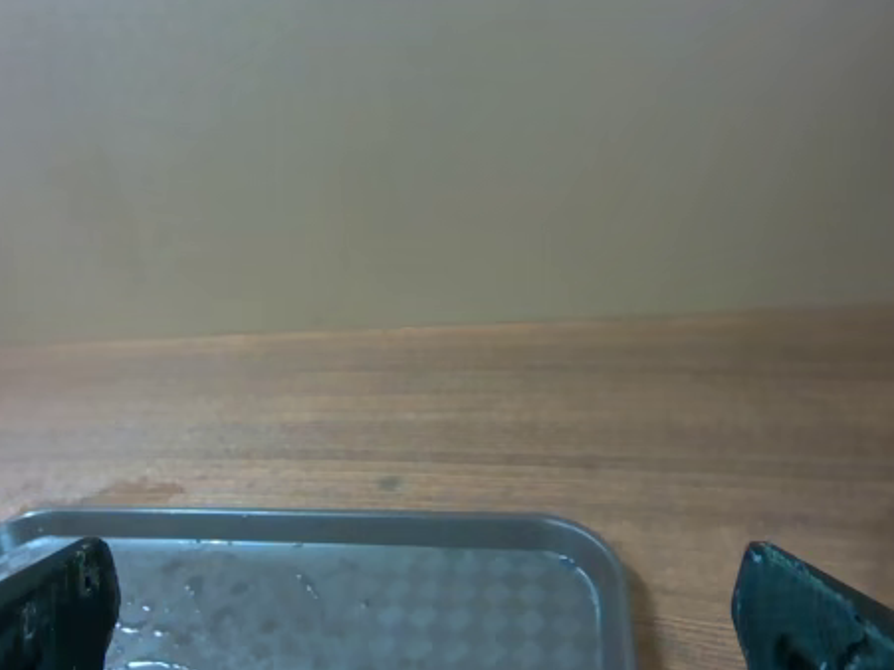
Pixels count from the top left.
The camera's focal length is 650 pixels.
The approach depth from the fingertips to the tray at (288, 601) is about 7 inches.
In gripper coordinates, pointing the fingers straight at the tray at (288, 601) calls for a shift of 3 inches left and 8 inches down.
